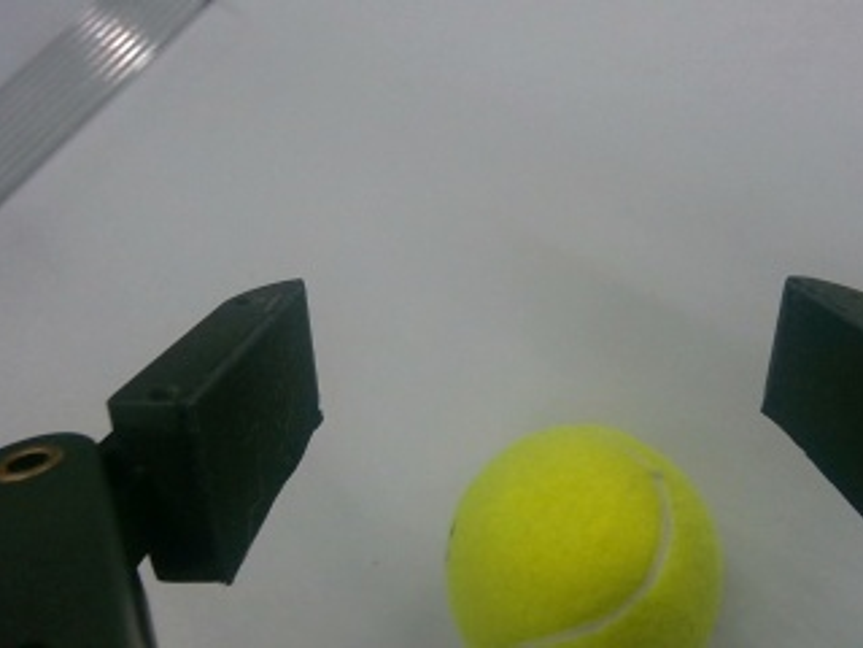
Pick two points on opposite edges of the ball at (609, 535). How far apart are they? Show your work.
Physical span ≈ 5.9 cm
Edge pixels: (451, 535), (716, 535)
Span in pixels = 716 - 451 = 265 px
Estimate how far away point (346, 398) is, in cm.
22.0
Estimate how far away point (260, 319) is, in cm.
8.3
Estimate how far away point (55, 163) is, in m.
0.331
